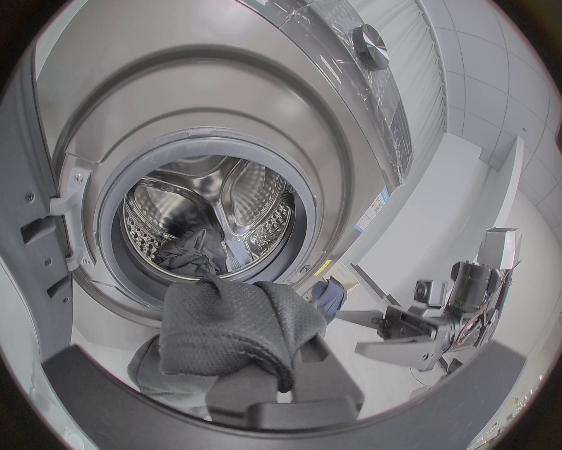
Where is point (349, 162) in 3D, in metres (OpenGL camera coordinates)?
(0.097, 0.088, -0.195)

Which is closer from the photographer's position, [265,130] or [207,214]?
[265,130]

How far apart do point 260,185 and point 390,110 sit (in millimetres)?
401

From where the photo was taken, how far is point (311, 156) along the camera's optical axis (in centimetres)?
17.6

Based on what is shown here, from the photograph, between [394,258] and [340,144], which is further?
[394,258]

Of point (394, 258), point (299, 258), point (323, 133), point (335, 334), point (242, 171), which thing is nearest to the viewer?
point (323, 133)

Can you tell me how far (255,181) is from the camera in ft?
1.549

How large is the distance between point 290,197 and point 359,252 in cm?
242.9

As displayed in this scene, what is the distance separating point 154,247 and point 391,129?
2.004ft

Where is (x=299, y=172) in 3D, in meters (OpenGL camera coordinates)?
(0.021, 0.062, -0.174)

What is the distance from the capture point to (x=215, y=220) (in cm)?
49.0

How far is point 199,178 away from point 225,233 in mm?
220

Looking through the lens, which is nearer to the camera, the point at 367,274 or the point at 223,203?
the point at 223,203

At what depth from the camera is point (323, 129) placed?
6.20 inches

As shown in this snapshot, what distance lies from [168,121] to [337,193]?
234 mm

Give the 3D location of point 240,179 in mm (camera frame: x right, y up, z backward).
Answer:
(-123, 137, -443)

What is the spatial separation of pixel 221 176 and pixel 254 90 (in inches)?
12.88

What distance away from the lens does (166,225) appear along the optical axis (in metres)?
0.432

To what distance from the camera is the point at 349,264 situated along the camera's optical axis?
2.410 meters

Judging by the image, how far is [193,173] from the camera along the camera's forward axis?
0.363 metres

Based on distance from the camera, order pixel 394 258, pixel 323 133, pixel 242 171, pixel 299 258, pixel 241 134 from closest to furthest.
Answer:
1. pixel 241 134
2. pixel 323 133
3. pixel 299 258
4. pixel 242 171
5. pixel 394 258

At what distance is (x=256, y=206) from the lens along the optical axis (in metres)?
0.523

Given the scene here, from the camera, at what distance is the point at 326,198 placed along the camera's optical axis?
231 millimetres
